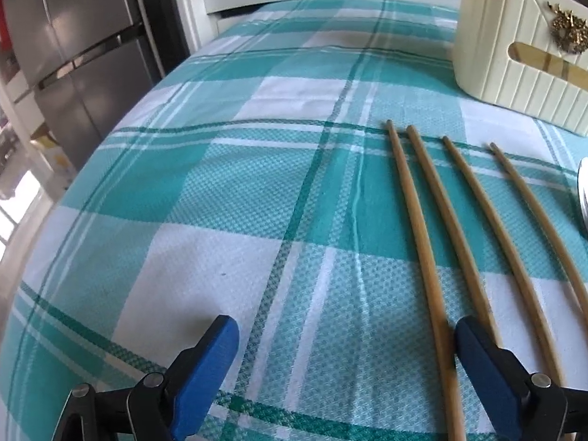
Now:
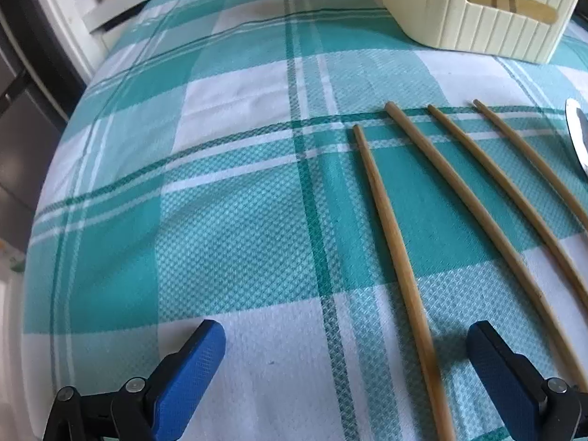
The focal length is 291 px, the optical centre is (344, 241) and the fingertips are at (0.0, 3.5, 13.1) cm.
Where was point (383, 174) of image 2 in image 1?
[379, 174]
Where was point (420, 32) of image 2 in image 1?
[467, 81]
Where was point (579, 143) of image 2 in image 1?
[587, 201]
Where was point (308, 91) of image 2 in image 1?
[351, 105]
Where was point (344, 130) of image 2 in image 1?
[364, 137]
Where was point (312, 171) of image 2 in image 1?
[324, 157]
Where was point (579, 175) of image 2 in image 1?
[581, 232]
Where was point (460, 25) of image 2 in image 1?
[502, 79]
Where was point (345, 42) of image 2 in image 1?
[400, 77]
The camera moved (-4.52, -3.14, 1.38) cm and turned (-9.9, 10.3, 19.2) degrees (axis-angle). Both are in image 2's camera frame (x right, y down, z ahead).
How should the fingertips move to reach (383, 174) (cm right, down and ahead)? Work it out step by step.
Match in image 1: (379, 174)
Lens distortion: small
Corrected for the turn = (379, 174) rotated by (9.9, -10.3, -19.2) degrees = (294, 119)
Parallax in x = 294 - 383 = -89 px
Pixels from centre = 294 - 344 = -50 px
Depth = (focal length * move right - pixels from centre * move ahead) / parallax = (291 * (-4.52) - (-50) * 1.38) / (-89) = (-1315.32 - (-69)) / (-89) = -1246.32 / (-89) = 14.0 cm
Right of the camera = (x - centre x) * depth / focal length = (383 - 344) * 14.0 / 291 = 1.9 cm
Down from the camera = (y - centre y) * depth / focal length = (174 - 241) * 14.0 / 291 = -3.2 cm
From the fingertips = (right, down, depth) - fingertips = (1.9, -3.2, 14.0) - (0.0, 3.5, 13.1) = (1.9, -6.7, 0.9) cm
Between the fingers? no
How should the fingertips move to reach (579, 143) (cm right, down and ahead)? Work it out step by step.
Match in image 1: (587, 201)
Lens distortion: too large to triangulate
Depth ~ 13.6 cm
Right of the camera ~ 15.5 cm
Down from the camera ~ -6.4 cm
From the fingertips = (right, down, depth) - fingertips = (15.5, -6.4, 13.6) - (0.0, 3.5, 13.1) = (15.5, -9.9, 0.5) cm
Between the fingers? no
